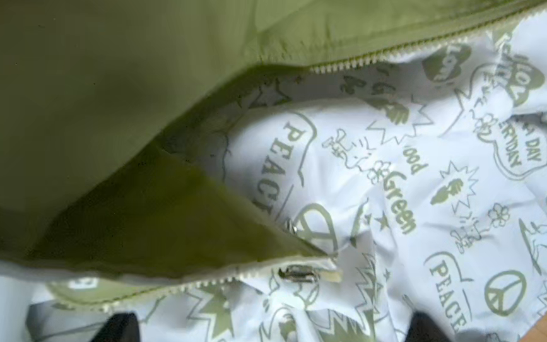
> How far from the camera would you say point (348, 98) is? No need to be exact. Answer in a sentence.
The distance from the camera to point (348, 98) comes out to 216mm.
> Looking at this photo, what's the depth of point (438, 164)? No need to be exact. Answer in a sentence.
The picture puts point (438, 164) at a depth of 282mm.
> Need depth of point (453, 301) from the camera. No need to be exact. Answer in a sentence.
The camera is separated from point (453, 301) by 297mm.
